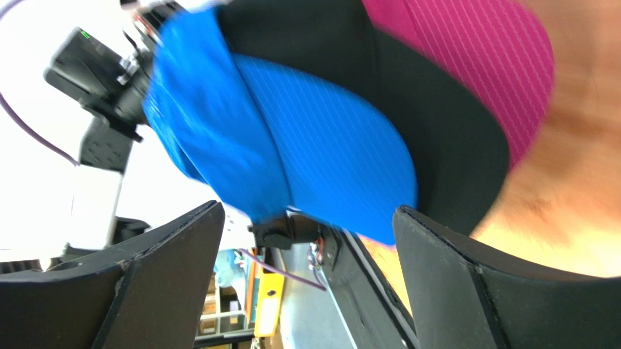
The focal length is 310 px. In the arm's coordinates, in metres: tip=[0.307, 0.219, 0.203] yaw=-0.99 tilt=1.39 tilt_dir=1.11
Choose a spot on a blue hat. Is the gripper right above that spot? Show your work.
Blue hat: at (291, 124)
Where the gripper would land: (459, 209)
Offset right in the image ≈ -0.035 m
Offset up in the image ≈ 0.052 m
Image right, in the arm's axes = (cos(yaw), sin(yaw)) = (cos(-0.99), sin(-0.99)) = (0.549, -0.836)
Image up, in the arm's axes = (-sin(yaw), cos(yaw)) = (0.836, 0.549)
Move = offset right * image right + offset up * image up = -0.035 * (0.549, -0.836) + 0.052 * (0.836, 0.549) = (0.024, 0.058) m
Target = tip + move = (0.307, 0.219) + (0.024, 0.058) = (0.331, 0.277) m
Length of the move = sqrt(0.024^2 + 0.058^2) = 0.063 m
Lined up (within 0.02 m)? 0.063 >= 0.02, so no
